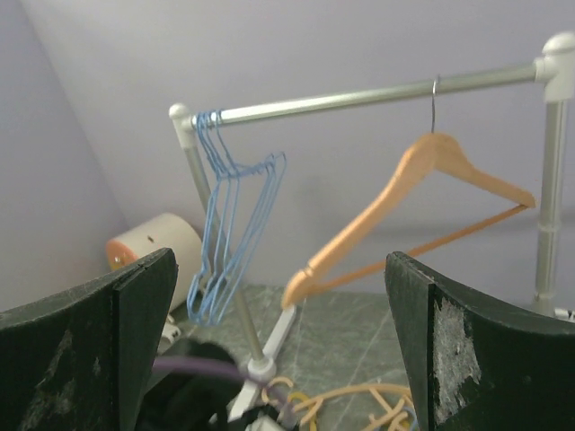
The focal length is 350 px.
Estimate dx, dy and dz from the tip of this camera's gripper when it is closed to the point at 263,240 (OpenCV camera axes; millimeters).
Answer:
(-80, 57, 812)

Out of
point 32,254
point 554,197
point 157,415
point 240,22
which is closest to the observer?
point 157,415

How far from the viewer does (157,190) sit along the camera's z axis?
1.004 metres

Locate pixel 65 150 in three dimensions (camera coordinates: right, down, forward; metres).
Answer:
(-0.608, -0.166, 0.928)

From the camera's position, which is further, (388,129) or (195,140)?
(388,129)

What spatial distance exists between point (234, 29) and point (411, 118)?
40.2 centimetres

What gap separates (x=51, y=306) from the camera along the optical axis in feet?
0.277

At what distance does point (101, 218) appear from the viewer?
3.351 ft

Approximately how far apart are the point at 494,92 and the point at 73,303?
27.87 inches

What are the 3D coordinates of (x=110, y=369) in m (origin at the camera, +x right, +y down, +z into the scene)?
(-0.051, 0.043, 0.096)

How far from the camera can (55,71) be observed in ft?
2.979

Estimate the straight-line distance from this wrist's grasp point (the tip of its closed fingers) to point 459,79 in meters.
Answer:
0.343

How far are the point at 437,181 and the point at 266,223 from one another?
0.431 metres

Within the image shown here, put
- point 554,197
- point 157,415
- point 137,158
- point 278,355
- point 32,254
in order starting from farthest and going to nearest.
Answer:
point 137,158 → point 32,254 → point 278,355 → point 554,197 → point 157,415

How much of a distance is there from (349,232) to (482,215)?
49.0 centimetres

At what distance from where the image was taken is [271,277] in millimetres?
1021

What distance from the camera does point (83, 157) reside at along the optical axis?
38.35 inches

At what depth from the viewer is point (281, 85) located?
0.739m

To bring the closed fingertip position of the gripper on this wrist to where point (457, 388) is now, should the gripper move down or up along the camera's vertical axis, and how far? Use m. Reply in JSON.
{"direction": "down", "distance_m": 0.025}

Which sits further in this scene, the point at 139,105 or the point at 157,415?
the point at 139,105

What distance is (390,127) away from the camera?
0.707 m

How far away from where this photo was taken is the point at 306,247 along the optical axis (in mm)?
926

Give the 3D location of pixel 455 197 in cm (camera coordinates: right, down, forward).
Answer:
(33.7, -3.3, 73.3)

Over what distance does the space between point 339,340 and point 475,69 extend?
1.996 ft

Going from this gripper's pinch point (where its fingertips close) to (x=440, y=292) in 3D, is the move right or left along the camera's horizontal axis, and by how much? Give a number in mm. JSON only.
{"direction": "right", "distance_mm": 42}

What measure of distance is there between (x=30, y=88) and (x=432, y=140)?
0.940 meters
